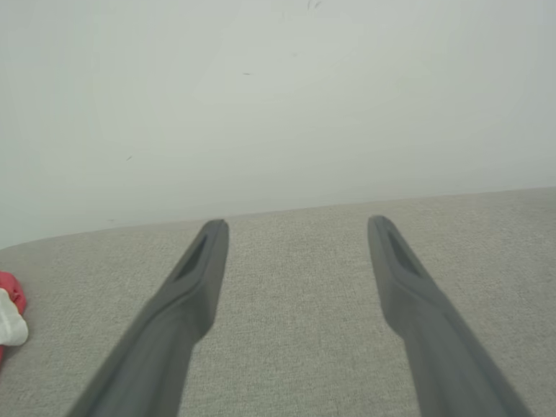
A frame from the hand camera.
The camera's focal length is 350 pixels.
Tell me how far into the scene the point at <211, 307> sits, measured from the camera. (Unit: inches) Answer: 3 in.
Now determine: the point at <522, 114> or the point at <37, 349>, which is farther from the camera? Answer: The point at <522, 114>.
What's the camera depth reading for the point at <44, 257> (inches)? Answer: 17 in.
How far away from the viewer does the point at <358, 139> sit (inches)? Answer: 23 in.
So how far away from us is the point at <474, 132> in this picture (inches)? Answer: 23 in.
What's the camera's distance to the point at <368, 136> (inches)? Answer: 23 in.
